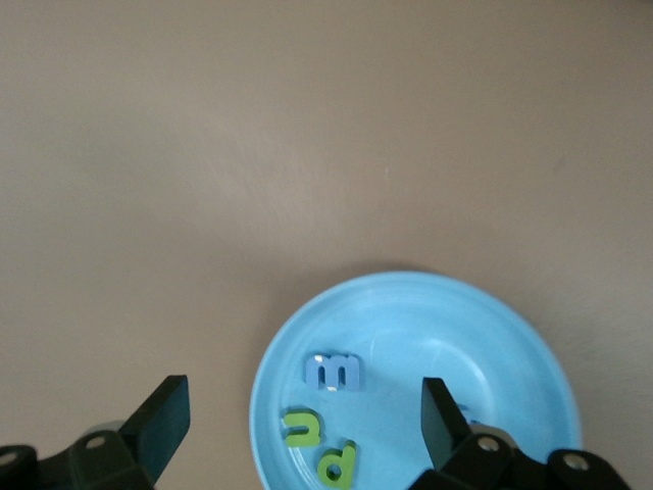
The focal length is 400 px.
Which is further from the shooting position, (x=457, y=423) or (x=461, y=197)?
(x=461, y=197)

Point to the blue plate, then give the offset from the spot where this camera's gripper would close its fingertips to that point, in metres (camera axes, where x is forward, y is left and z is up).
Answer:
(490, 338), offset (0.085, -0.112, 0.006)

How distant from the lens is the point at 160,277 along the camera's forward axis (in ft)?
0.983

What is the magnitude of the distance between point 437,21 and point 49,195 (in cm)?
32.3

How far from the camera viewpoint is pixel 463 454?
10.0 cm

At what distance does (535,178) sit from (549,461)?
0.669ft

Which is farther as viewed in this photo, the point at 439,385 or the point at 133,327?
the point at 133,327

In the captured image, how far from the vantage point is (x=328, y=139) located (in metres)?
0.279

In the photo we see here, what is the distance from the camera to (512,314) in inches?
9.15

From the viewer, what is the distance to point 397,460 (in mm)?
265

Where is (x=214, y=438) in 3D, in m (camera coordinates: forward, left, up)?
(0.293, 0.086, -0.141)

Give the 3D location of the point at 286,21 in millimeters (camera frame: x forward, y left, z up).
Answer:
(284, 31, 164)

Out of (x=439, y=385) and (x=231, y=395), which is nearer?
(x=439, y=385)

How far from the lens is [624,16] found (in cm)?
24.7

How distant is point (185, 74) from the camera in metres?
0.297

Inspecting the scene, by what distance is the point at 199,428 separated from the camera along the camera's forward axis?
0.295 meters

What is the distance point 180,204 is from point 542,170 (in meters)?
0.255

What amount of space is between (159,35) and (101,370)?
0.264m
